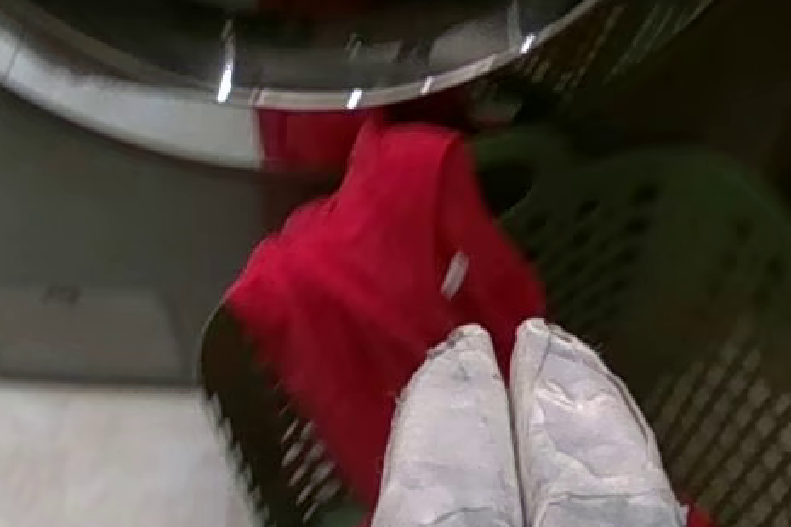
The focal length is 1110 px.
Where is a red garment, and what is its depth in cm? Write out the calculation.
Position in the image: (390, 264)
Endpoints: (289, 397), (480, 198)
Span in pixels = √((480 - 289)² + (397 - 198)²) = 276 px
Physical span ≈ 17.8 cm
Depth = focal length · physical span / span in pixels = 1110 · 17.8 / 276 = 71.6 cm
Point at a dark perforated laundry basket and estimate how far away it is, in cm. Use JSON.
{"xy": [693, 289], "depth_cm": 80.3}
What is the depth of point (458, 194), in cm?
66.5
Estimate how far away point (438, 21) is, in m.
0.633
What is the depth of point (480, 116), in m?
0.672
